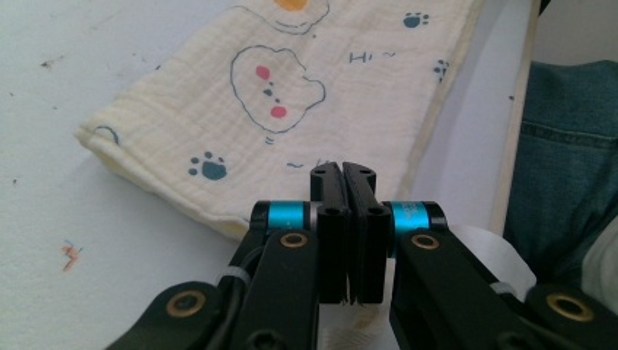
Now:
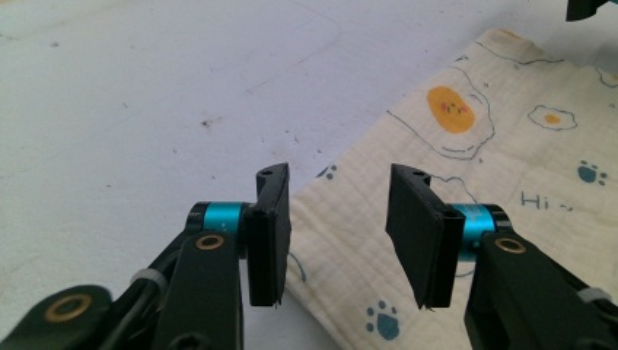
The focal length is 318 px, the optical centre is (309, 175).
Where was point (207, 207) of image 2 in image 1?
on the gripper
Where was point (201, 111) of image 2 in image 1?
[41, 54]
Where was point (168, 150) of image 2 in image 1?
[6, 95]
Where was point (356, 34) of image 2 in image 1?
out of view
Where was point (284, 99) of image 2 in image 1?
[126, 28]
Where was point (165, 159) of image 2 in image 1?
[3, 103]
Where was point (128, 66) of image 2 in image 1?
out of view
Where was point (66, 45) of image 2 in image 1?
out of view
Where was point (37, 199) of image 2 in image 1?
out of view
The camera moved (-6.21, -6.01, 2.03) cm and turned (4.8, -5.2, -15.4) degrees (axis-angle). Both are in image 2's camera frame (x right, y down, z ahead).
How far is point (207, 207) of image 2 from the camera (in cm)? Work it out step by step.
Same point in image 1: it moves with the camera, so can't triangulate
Estimated depth ≈ 8.3 cm
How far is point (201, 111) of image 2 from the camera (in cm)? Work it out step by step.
Same point in image 1: (41, 54)
Lens distortion: small
Without the rotation = (41, 54) rotated by (-4.8, 5.2, 15.4) degrees = (128, 34)
Disparity in y = 34 - 111 = -77 px
Pixels from centre = 34 - 175 = -141 px
Depth = (focal length · move down - pixels from centre · move ahead) / disparity = (318 · (-6.01) - (-141) · 2.03) / (-77) = (-1911.18 - (-286.23)) / (-77) = -1624.95 / (-77) = 21.1 cm
